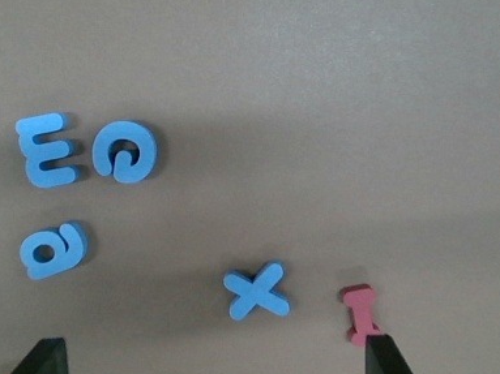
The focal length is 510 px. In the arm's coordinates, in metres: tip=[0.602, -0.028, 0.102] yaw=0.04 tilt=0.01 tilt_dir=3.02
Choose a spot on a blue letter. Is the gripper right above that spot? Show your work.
Blue letter: at (112, 133)
Going straight down, the gripper lands at: (230, 250)
Error right in the picture ~ -0.058 m
Error up in the picture ~ 0.063 m
Picture right, in the arm's axes = (cos(yaw), sin(yaw)) = (cos(0.04), sin(0.04)) = (0.999, 0.040)
Picture up, in the arm's axes = (-sin(yaw), cos(yaw)) = (-0.040, 0.999)
Move = error right * picture right + error up * picture up = -0.058 * (0.999, 0.040) + 0.063 * (-0.040, 0.999) = (-0.060, 0.061) m
New position = tip + move = (0.602, -0.028) + (-0.060, 0.061) = (0.542, 0.033) m
Distance to move = sqrt((-0.060)**2 + 0.061**2) = 0.086 m
Lined up (within 0.02 m)? 0.086 >= 0.02, so no
